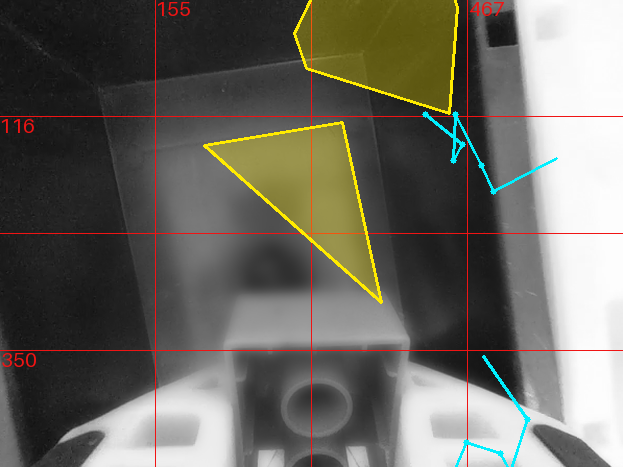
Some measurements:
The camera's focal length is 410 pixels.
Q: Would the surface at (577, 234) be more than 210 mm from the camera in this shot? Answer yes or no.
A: no
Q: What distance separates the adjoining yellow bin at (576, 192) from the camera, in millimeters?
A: 85 mm
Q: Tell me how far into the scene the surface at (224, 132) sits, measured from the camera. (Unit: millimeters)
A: 150 mm
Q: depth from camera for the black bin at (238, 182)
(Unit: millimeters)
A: 152 mm
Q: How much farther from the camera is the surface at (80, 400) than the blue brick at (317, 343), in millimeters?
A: 32 mm
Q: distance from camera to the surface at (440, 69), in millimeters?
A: 99 mm
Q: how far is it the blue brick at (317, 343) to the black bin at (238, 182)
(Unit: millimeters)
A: 96 mm
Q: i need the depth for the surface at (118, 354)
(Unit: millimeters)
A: 125 mm
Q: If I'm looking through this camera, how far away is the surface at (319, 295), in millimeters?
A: 83 mm
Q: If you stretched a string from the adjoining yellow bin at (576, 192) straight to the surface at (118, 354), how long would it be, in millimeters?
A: 130 mm
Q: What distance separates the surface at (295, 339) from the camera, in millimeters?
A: 68 mm
